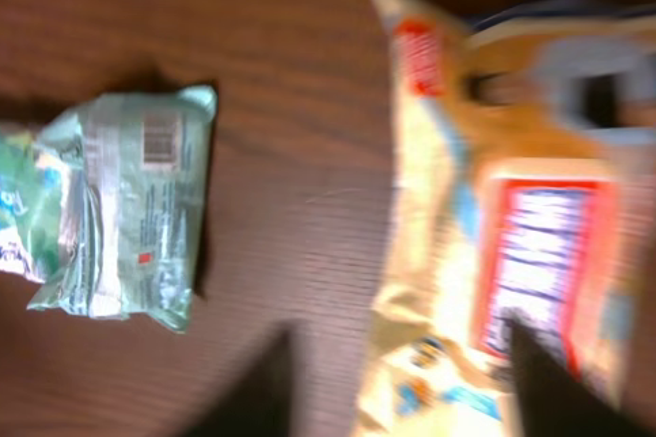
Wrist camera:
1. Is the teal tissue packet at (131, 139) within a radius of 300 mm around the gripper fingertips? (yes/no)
yes
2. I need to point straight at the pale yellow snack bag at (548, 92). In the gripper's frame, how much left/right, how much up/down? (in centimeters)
right by 5.4 cm and up by 3.9 cm
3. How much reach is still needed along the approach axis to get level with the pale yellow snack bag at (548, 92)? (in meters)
about 0.080 m
